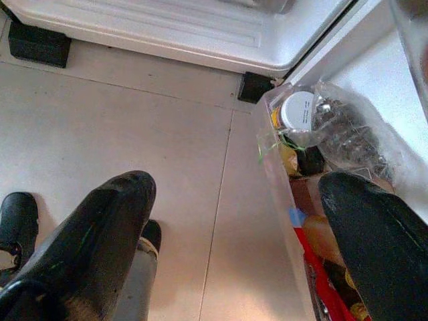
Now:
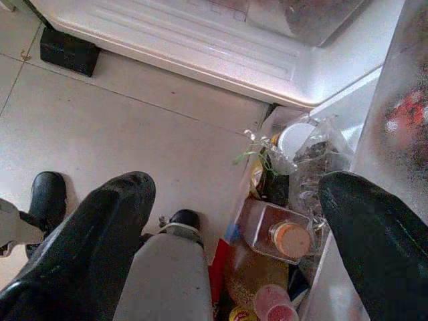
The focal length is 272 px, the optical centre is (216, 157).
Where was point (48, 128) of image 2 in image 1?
[27, 124]
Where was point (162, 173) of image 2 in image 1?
[149, 153]
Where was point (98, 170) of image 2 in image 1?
[85, 158]
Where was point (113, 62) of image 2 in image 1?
[85, 51]
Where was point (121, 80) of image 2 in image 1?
[96, 68]
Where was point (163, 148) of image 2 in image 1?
[147, 129]
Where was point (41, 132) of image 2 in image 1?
[20, 128]
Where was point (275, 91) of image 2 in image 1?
[247, 59]
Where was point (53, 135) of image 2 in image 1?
[34, 130]
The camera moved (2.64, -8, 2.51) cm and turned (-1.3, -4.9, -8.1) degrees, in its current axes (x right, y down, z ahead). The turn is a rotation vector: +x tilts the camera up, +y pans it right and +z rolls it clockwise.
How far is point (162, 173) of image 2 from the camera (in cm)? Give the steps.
In image 1: (149, 153)
Lens distortion: small
With the camera's turn undone = (149, 153) rotated by (1.3, 4.9, 8.1) degrees = (175, 139)
Shift in y = 139 - 173 = -34 px
Pixels from centre = 139 - 157 = -18 px
Depth = (focal length * move down - pixels from centre * move ahead) / shift = (272 * (-8) - (-18) * 2.51) / (-34) = (-2176 - (-45.18)) / (-34) = -2130.82 / (-34) = 62.7 cm
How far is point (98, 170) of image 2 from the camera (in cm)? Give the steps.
In image 1: (85, 158)
Lens distortion: small
With the camera's turn undone = (85, 158) rotated by (1.3, 4.9, 8.1) degrees = (114, 136)
Shift in y = 136 - 170 = -34 px
Pixels from centre = 136 - 157 = -21 px
Depth = (focal length * move down - pixels from centre * move ahead) / shift = (272 * (-8) - (-21) * 2.51) / (-34) = (-2176 - (-52.71)) / (-34) = -2123.29 / (-34) = 62.4 cm
